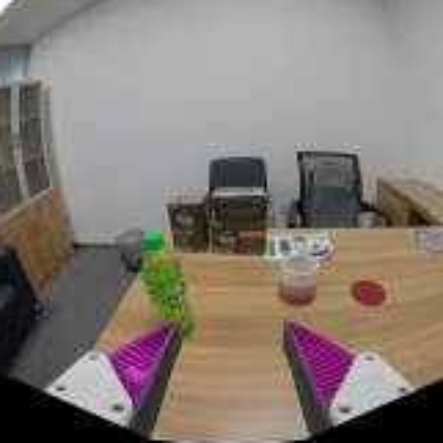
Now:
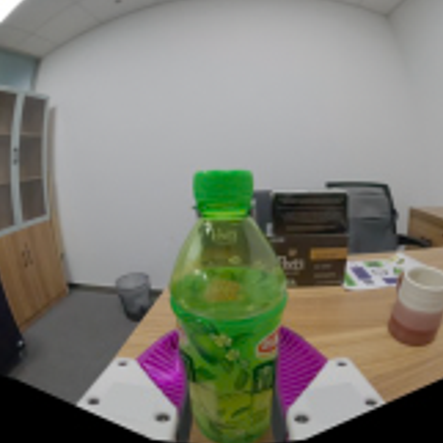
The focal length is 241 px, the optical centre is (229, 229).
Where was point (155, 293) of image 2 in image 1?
hidden
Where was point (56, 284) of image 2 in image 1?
[63, 247]
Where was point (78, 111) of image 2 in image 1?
[72, 89]
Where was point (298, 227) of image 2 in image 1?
[231, 217]
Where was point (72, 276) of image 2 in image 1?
[77, 237]
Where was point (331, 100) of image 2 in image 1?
[310, 72]
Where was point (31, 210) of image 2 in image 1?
[35, 185]
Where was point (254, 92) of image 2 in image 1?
[235, 65]
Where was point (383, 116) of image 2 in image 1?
[363, 89]
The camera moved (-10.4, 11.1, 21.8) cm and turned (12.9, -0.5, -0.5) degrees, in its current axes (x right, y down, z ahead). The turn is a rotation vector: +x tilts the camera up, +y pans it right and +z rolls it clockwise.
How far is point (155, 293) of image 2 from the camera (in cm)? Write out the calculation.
Same point in image 1: hidden, so can't triangulate
Depth by eye ≈ 185.1 cm
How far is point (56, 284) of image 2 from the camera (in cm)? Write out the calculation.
Same point in image 1: (63, 247)
Lens distortion: too large to triangulate
Depth by eye ≈ 171.3 cm
